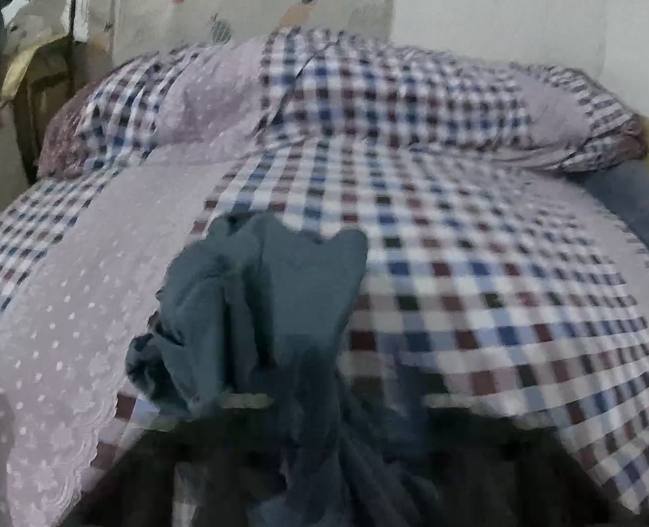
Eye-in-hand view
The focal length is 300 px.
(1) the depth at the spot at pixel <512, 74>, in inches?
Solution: approximately 23.7 inches
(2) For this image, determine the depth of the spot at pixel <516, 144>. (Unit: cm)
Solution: approximately 60.9 centimeters
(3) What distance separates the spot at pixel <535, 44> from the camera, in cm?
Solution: approximately 75.7 centimeters
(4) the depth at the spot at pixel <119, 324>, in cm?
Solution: approximately 24.7 centimeters
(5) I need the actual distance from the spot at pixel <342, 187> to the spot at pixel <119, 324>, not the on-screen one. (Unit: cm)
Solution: approximately 36.3 centimeters
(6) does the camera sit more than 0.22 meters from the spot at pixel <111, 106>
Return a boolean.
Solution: true
